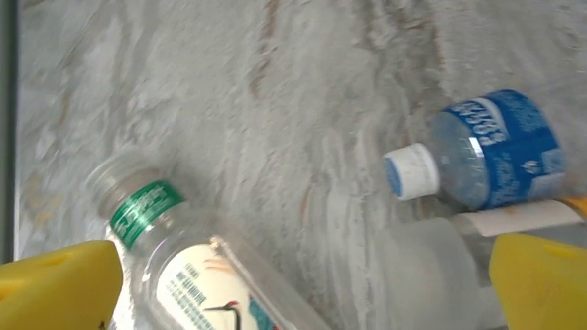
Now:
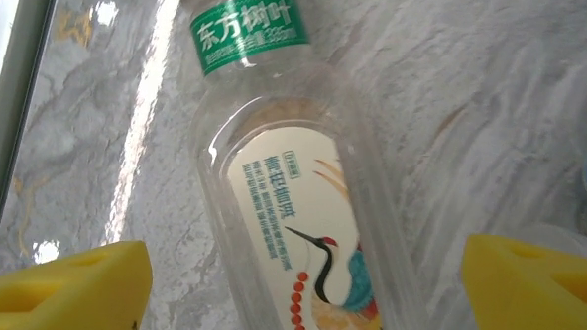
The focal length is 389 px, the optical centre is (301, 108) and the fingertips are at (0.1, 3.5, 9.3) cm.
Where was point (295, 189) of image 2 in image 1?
[200, 283]
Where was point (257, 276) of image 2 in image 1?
out of view
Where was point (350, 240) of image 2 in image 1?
[244, 296]
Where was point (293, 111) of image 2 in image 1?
[182, 240]
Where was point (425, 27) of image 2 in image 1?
[262, 155]
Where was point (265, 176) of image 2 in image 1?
[180, 286]
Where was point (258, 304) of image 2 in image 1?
out of view
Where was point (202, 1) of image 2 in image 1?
[111, 208]
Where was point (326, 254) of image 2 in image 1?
[234, 313]
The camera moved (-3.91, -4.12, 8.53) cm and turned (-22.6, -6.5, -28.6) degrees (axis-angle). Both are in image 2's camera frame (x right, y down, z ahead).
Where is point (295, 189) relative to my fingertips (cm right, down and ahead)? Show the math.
Match in image 1: (200, 283)
Lens distortion: small
Without the rotation = (200, 283) rotated by (22.6, 6.5, 28.6) degrees = (221, 71)
Disparity in y = 71 - 189 = -118 px
Pixels from centre = 71 - 108 = -37 px
Depth = (focal length * move down - pixels from centre * move ahead) / disparity = (389 * (-4.12) - (-37) * 8.53) / (-118) = (-1602.68 - (-315.61)) / (-118) = -1287.07 / (-118) = 10.9 cm
Right of the camera = (x - centre x) * depth / focal length = (295 - 301) * 10.9 / 389 = -0.2 cm
Down from the camera = (y - centre y) * depth / focal length = (189 - 108) * 10.9 / 389 = 2.3 cm
Offset = (right, down, depth) - fingertips = (-0.2, 2.3, 10.9) - (0.1, 3.5, 9.3) = (-0.3, -1.2, 1.6) cm
If I closed now, would that point be between the fingertips? no
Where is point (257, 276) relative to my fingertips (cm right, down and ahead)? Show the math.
Match in image 1: out of view, so can't triangulate
Depth by eye ≈ 11.1 cm
Right of the camera = (x - centre x) * depth / focal length = (257 - 301) * 11.1 / 389 = -1.3 cm
Down from the camera = (y - centre y) * depth / focal length = (276 - 108) * 11.1 / 389 = 4.8 cm
Offset = (right, down, depth) - fingertips = (-1.3, 4.8, 11.1) - (0.1, 3.5, 9.3) = (-1.4, 1.3, 1.8) cm
If I closed now, would that point be between the fingertips? no
